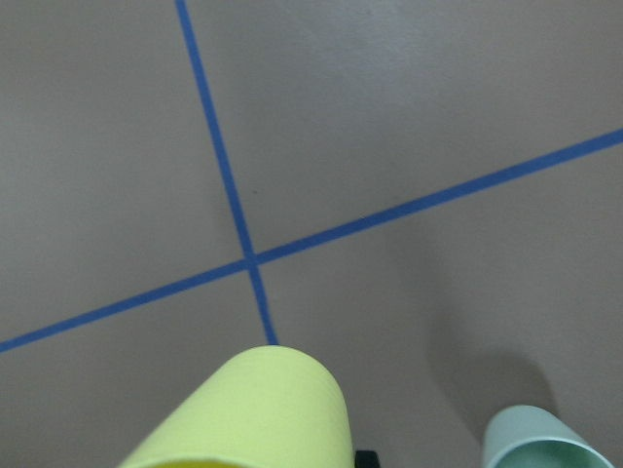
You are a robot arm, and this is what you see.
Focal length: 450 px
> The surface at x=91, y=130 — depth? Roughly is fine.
It's roughly 46 cm from the lens.
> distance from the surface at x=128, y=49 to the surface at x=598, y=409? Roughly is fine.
That's roughly 52 cm.
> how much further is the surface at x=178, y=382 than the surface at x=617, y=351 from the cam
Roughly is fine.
Close to 10 cm.
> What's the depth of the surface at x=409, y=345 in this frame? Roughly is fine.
It's about 37 cm away.
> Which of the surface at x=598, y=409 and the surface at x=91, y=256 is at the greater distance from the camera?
The surface at x=91, y=256 lies farther out.
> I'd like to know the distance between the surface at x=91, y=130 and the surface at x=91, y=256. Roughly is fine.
That's roughly 13 cm.
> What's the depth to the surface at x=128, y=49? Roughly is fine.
It's about 45 cm away.
